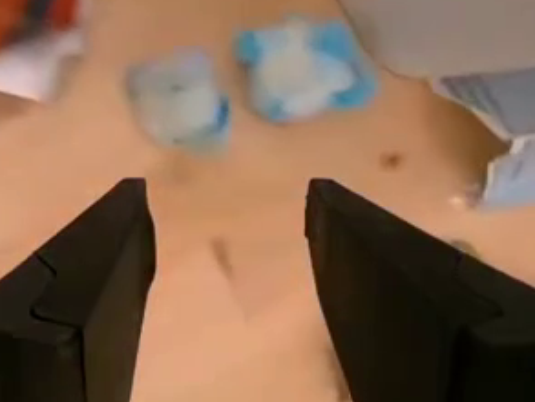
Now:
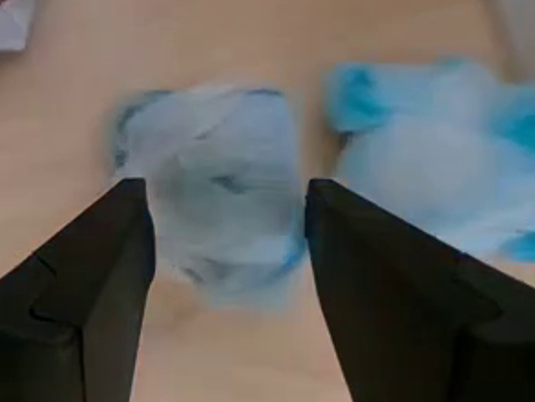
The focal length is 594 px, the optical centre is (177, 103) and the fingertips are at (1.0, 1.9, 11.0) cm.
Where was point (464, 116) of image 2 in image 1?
[298, 44]
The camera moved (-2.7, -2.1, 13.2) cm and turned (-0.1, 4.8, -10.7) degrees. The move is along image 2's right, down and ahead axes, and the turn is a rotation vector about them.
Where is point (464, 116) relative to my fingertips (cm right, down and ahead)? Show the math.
Same point in image 1: (298, 44)
Lens distortion: small
Without the rotation = (298, 44) rotated by (0.1, -4.8, 10.7) degrees = (256, 62)
Disparity in x = 256 - 464 = -208 px
Pixels from centre = 256 - 177 = 79 px
Depth = (focal length · move right - pixels from centre · move ahead) / disparity = (594 · (-2.7) - 79 · 13.2) / (-208) = (-1603.8 - 1042.8) / (-208) = -2646.6 / (-208) = 12.7 cm
Right of the camera = (x - centre x) · depth / focal length = (464 - 177) · 12.7 / 594 = 6.1 cm
Down from the camera = (y - centre y) · depth / focal length = (116 - 103) · 12.7 / 594 = 0.3 cm
Offset = (right, down, depth) - fingertips = (6.1, 0.3, 12.7) - (1.0, 1.9, 11.0) = (5.1, -1.6, 1.7) cm
If I closed now, would that point be between the fingertips? no
